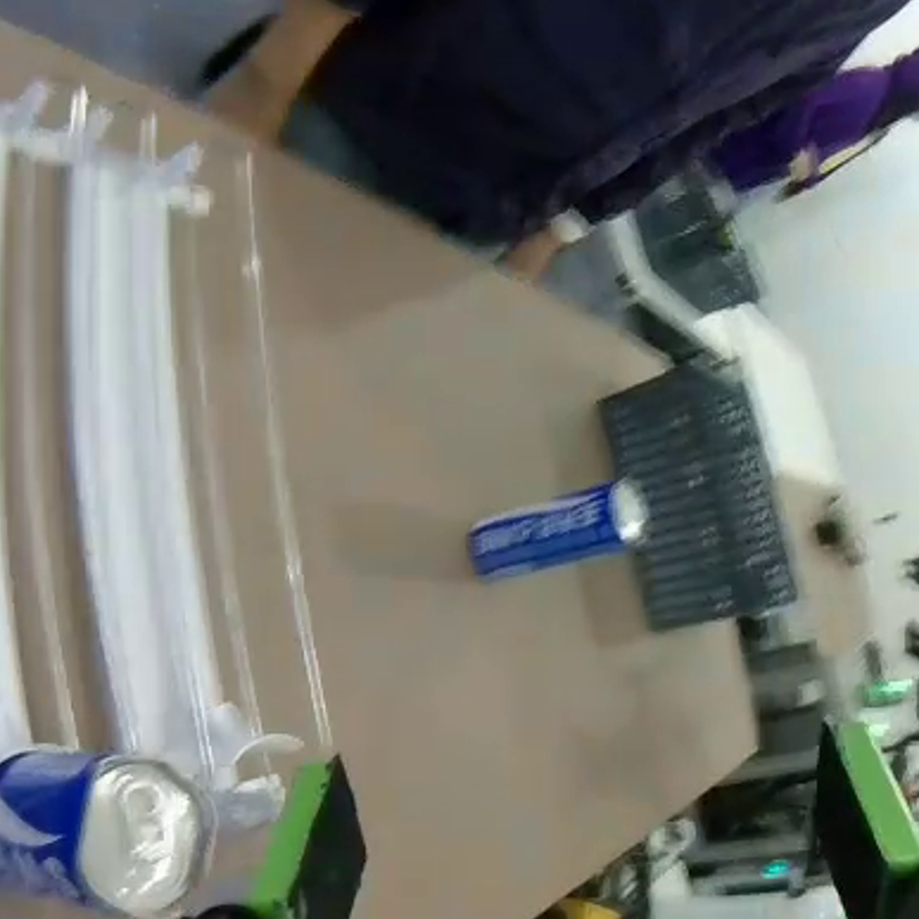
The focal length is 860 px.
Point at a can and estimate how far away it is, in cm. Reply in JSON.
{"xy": [594, 521], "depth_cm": 64.9}
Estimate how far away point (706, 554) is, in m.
0.92
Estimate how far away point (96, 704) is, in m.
0.35
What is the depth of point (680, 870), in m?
1.14
